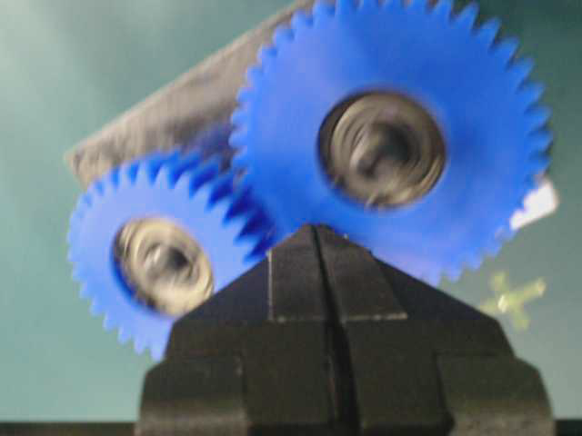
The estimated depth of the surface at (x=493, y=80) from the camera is 5.3 in.
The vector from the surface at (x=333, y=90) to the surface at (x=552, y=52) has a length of 3.4 in.
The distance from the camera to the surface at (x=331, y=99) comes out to 5.6 in.
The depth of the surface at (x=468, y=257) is 5.9 in.
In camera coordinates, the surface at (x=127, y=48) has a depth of 8.5 in.
